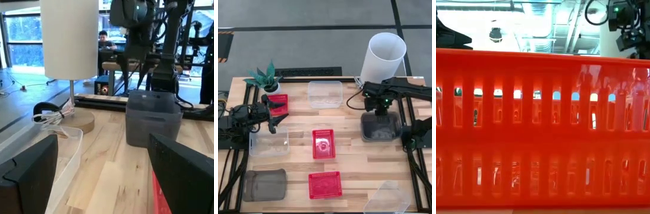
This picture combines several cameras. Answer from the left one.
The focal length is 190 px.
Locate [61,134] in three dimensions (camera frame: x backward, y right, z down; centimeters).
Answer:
(-51.4, -12.5, 7.5)

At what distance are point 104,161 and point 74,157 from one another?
0.10 metres

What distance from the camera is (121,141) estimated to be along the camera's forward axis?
55.6cm

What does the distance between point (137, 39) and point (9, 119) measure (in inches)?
104.49

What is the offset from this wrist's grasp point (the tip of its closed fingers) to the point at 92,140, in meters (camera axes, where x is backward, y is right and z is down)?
(-0.445, -0.041, 0.075)

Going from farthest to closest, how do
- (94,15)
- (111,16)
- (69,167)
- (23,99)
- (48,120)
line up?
1. (23,99)
2. (48,120)
3. (94,15)
4. (111,16)
5. (69,167)

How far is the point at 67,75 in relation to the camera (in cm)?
51.4

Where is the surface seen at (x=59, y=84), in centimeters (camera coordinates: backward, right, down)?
(-454.6, -114.7, -55.0)

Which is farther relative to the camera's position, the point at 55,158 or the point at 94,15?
the point at 94,15

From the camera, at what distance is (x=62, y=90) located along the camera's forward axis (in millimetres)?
4109

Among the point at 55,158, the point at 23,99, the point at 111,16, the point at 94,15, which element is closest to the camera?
the point at 55,158

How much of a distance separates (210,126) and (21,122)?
2448mm

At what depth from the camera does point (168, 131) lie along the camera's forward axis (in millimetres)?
472

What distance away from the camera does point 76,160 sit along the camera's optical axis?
15.87 inches

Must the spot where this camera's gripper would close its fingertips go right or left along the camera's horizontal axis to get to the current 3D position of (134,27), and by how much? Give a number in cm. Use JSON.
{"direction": "right", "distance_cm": 6.4}

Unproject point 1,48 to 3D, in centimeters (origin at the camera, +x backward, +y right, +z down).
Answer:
(-465.4, -271.0, -149.1)

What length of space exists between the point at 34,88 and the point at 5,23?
6.961 feet

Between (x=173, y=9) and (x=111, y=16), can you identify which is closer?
(x=111, y=16)

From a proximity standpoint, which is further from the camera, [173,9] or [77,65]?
[173,9]

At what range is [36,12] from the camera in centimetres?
463.3

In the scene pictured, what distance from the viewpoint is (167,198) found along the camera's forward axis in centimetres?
9.0

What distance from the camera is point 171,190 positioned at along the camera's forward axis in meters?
0.09

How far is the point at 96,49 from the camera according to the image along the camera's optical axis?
0.54 meters

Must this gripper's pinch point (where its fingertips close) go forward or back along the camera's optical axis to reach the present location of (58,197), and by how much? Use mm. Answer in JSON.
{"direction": "forward", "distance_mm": 227}

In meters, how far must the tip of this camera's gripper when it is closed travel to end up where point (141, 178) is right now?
0.34

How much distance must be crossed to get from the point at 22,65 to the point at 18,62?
0.16 metres

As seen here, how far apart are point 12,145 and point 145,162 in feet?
1.04
